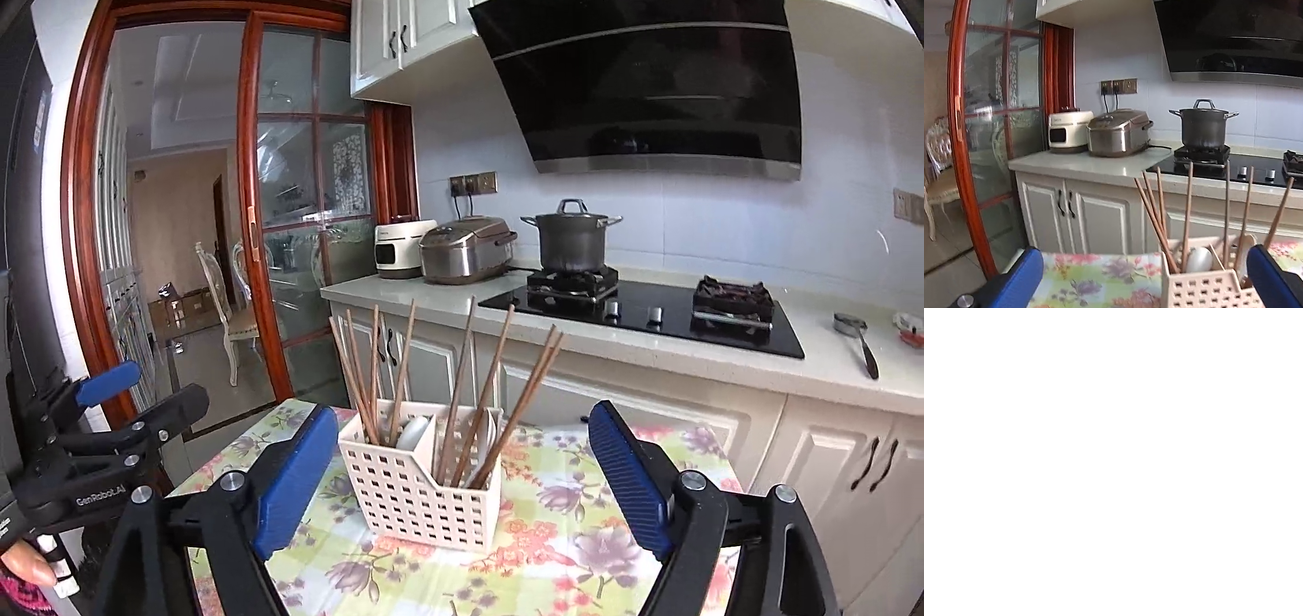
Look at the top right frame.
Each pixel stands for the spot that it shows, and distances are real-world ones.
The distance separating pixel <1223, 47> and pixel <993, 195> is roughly 146 centimetres.
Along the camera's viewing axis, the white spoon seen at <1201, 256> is 31 centimetres out.
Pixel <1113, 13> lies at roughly 134 centimetres from the camera.
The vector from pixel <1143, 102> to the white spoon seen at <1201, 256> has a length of 121 centimetres.
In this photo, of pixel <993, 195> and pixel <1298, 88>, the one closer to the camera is pixel <1298, 88>.
